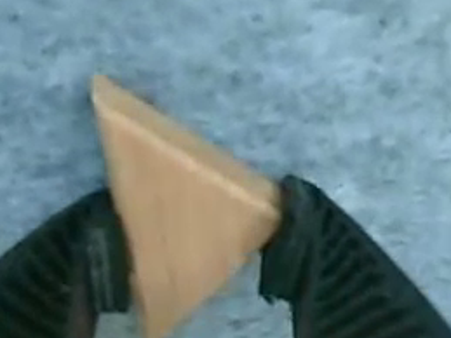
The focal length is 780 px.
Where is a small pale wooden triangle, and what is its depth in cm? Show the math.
Location: (176, 197)
Edge pixels: (118, 212), (267, 178)
Apparent span = sqrt((267 - 118)**2 + (212 - 178)**2) = 153 px
Actual span ~ 2.2 cm
Distance = focal length * actual span / apparent span = 780 * 2.2 / 153 = 11.2 cm
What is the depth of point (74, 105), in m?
0.106
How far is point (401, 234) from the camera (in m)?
0.128
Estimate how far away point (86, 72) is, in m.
0.104
